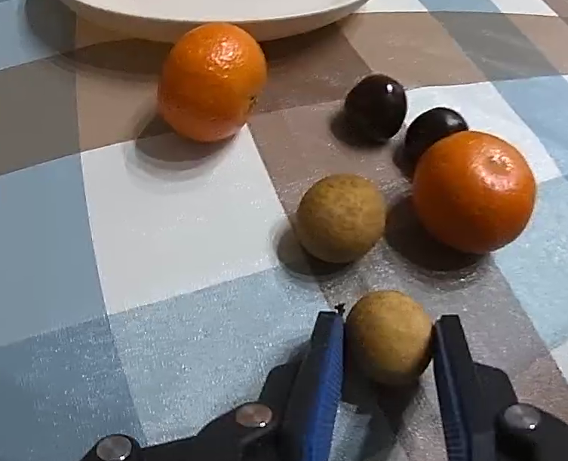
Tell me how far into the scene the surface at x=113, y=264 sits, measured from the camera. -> 5.5 inches
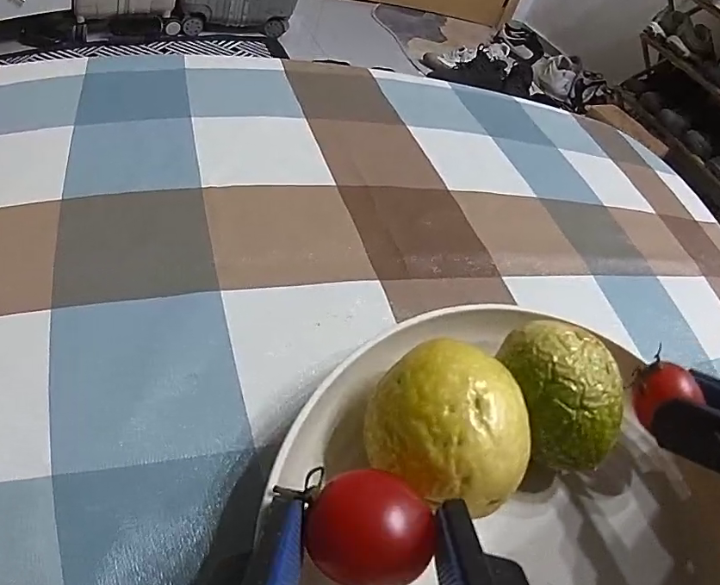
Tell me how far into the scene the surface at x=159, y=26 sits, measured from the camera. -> 51.3 inches
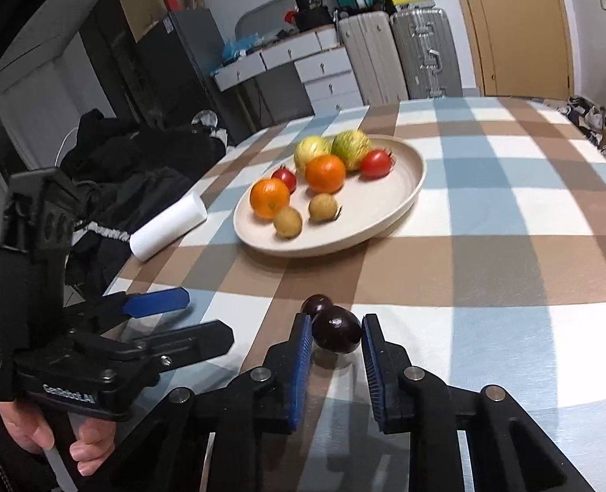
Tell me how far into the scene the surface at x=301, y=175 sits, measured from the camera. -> 13.0 inches
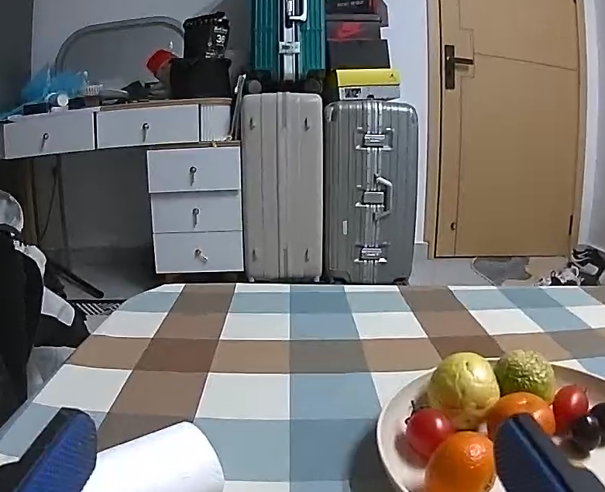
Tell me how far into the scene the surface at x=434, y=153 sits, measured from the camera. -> 88.4 inches
